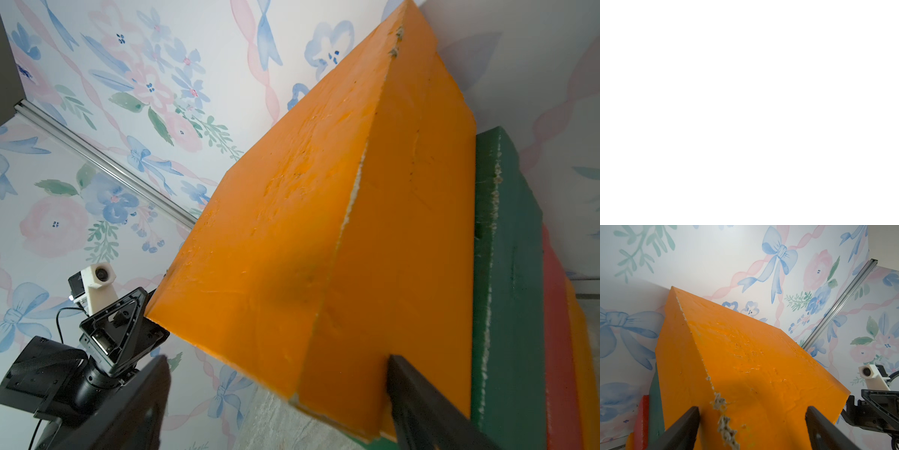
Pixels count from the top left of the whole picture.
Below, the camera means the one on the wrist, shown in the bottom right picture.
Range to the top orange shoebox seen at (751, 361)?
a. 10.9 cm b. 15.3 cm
b

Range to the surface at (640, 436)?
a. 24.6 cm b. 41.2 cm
a

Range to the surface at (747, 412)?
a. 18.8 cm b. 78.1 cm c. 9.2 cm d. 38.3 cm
c

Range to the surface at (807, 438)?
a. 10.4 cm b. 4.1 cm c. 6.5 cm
a

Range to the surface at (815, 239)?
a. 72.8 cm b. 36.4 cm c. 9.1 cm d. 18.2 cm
b

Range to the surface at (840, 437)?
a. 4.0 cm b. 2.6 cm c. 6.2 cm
c

